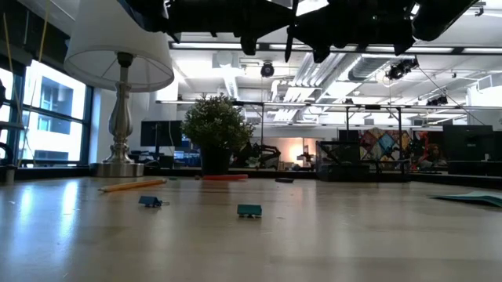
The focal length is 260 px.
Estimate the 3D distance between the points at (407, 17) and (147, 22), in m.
0.440
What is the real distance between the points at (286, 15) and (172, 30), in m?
0.192
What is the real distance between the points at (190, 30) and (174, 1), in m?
0.048
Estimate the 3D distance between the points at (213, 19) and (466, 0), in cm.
39.9
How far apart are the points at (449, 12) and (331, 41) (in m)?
0.176
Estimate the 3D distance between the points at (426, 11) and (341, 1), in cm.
15.0
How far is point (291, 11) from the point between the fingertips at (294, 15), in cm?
0.9
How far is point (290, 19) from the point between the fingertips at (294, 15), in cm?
1.0
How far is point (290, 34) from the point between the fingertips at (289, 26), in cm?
1.5
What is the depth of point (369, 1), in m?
0.348
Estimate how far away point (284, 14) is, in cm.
42.2
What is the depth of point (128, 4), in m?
0.409
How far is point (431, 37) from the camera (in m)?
0.450
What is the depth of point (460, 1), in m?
0.402
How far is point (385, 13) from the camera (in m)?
0.427
